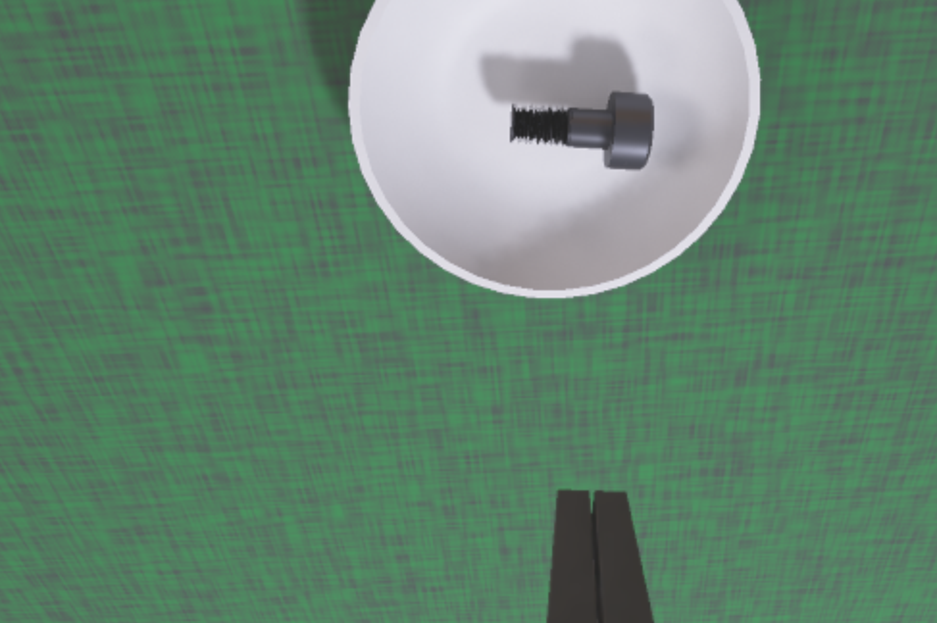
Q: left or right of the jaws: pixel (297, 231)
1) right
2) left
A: 2
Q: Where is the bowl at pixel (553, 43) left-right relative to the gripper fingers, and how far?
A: 5 millimeters left.
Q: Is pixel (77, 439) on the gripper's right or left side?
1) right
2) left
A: 2
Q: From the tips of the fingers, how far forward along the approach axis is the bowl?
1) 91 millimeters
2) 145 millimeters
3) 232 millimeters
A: 2
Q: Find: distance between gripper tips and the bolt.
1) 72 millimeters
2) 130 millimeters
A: 2
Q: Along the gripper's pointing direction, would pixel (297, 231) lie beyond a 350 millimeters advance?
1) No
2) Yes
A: 1
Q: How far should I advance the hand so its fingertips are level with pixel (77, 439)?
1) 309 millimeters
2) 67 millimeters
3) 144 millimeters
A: 3
